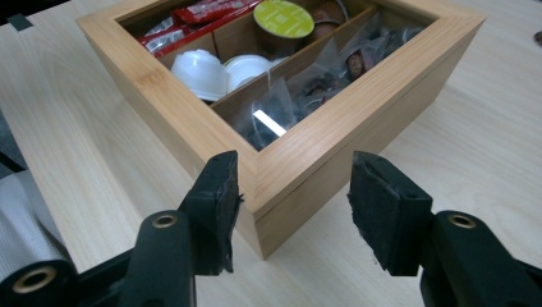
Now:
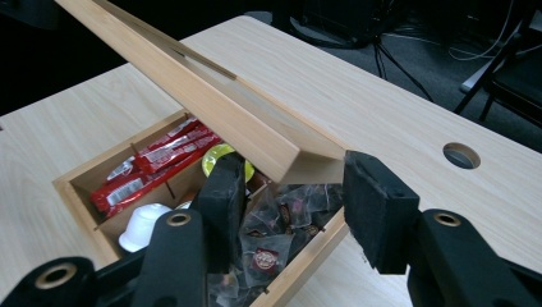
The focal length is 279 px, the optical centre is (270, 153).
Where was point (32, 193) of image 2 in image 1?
[66, 78]
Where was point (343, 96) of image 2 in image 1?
out of view
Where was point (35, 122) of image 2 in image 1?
[65, 19]
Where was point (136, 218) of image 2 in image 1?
[180, 59]
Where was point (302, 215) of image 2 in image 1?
hidden
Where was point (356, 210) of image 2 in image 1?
on the gripper
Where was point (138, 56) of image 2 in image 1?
out of view
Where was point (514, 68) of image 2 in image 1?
out of view
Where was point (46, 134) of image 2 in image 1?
[77, 29]
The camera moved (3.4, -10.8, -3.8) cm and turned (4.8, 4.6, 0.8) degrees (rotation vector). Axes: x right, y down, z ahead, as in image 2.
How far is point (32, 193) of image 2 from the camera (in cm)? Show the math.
Match in image 1: (66, 78)
Lens distortion: small
Corrected for the turn = (66, 78) rotated by (-4.8, -4.6, -0.8) degrees = (33, 102)
Disparity in y = 102 - 193 = -91 px
Pixels from centre = 102 - 153 = -51 px
Depth = (focal length * move down - pixels from centre * move ahead) / disparity = (279 * (-10.8) - (-51) * (-3.8)) / (-91) = (-3013.2 - 193.8) / (-91) = -3207 / (-91) = 35.2 cm
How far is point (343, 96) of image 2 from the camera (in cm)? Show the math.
Match in image 1: out of view, so can't triangulate
Depth by eye ~ 47.5 cm
